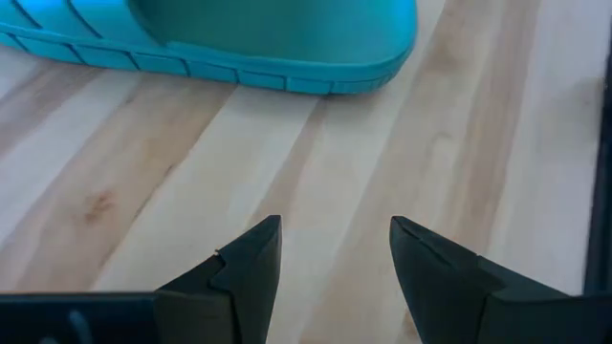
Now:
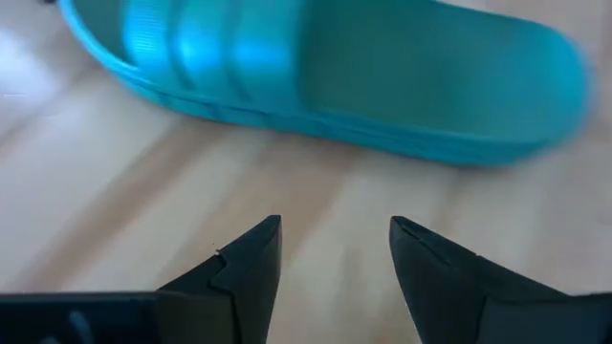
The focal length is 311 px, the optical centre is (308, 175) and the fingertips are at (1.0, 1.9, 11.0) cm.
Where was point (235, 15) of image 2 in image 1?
out of view
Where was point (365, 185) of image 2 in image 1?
[235, 124]
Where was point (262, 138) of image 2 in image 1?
[132, 80]
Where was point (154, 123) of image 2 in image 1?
[15, 69]
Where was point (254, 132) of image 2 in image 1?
[124, 75]
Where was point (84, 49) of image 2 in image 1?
out of view
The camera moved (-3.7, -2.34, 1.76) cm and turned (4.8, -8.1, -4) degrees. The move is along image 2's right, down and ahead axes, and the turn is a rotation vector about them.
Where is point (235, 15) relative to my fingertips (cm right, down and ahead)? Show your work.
Match in image 1: out of view, so can't triangulate
Estimated depth ≈ 12.3 cm
Right of the camera = (x - centre x) × depth / focal length = (235 - 308) × 12.3 / 311 = -2.9 cm
Down from the camera = (y - centre y) × depth / focal length = (15 - 175) × 12.3 / 311 = -6.3 cm
From the fingertips = (right, down, depth) - fingertips = (-2.9, -6.3, 12.3) - (1.0, 1.9, 11.0) = (-3.9, -8.2, 1.3) cm
If I closed now, would that point be between the fingertips? no
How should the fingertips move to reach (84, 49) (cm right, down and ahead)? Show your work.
Match in image 1: out of view, so can't triangulate
Estimated depth ≈ 17.6 cm
Right of the camera ≈ -12.9 cm
Down from the camera ≈ -7.3 cm
From the fingertips = (right, down, depth) - fingertips = (-12.9, -7.3, 17.6) - (1.0, 1.9, 11.0) = (-13.9, -9.2, 6.6) cm
If I closed now, would that point be between the fingertips? no
